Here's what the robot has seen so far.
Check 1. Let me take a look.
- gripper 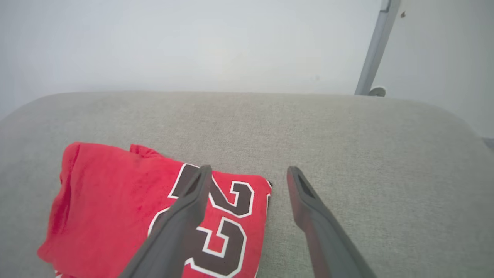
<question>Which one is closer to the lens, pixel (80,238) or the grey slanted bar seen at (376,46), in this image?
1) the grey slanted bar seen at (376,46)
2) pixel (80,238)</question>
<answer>2) pixel (80,238)</answer>
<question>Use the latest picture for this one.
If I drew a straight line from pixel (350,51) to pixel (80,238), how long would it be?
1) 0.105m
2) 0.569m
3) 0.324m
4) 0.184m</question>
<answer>2) 0.569m</answer>
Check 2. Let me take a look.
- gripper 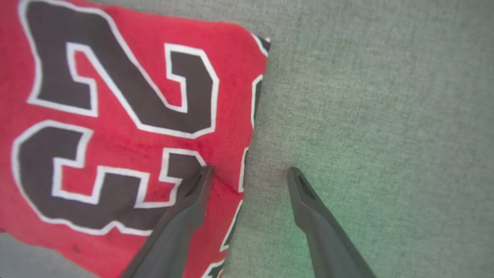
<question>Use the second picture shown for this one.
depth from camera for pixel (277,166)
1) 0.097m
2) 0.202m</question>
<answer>1) 0.097m</answer>
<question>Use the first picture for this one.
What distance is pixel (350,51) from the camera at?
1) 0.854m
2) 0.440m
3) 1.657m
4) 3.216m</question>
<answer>2) 0.440m</answer>
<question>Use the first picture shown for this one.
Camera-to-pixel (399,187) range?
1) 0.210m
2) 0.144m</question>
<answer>1) 0.210m</answer>
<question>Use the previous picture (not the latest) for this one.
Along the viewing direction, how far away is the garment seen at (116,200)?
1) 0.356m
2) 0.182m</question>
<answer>2) 0.182m</answer>
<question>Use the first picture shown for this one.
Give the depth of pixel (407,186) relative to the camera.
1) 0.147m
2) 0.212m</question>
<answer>2) 0.212m</answer>
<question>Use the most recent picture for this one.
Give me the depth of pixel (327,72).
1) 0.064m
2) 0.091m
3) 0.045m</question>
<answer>2) 0.091m</answer>
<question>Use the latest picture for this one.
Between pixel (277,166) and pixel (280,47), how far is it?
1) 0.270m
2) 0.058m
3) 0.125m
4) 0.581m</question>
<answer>2) 0.058m</answer>
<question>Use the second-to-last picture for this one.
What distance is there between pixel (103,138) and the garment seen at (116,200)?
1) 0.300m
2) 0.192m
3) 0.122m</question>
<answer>2) 0.192m</answer>
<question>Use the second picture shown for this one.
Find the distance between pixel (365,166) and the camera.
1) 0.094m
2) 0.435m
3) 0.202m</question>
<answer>1) 0.094m</answer>
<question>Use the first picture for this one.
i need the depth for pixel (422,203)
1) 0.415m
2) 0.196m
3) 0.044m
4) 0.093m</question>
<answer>2) 0.196m</answer>
